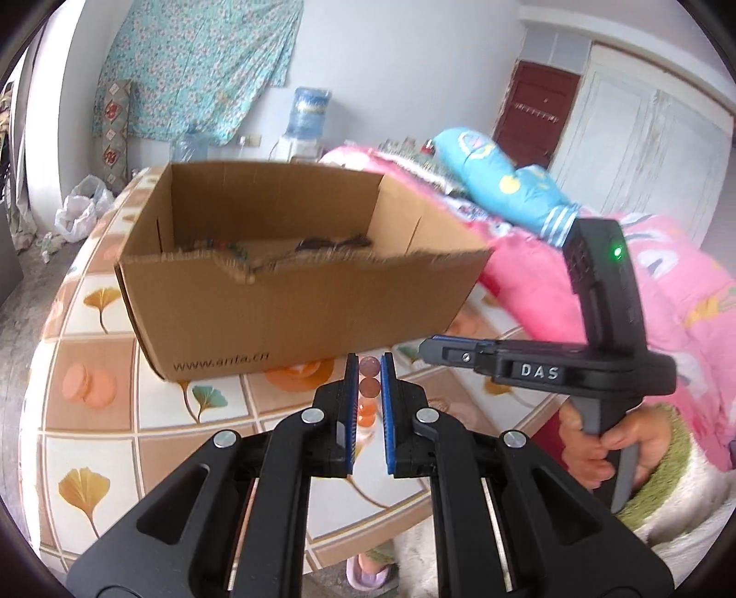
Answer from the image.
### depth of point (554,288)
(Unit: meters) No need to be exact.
About 0.42 m.

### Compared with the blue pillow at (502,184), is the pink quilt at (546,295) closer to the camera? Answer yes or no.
Yes.

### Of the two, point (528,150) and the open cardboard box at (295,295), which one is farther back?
Point (528,150).

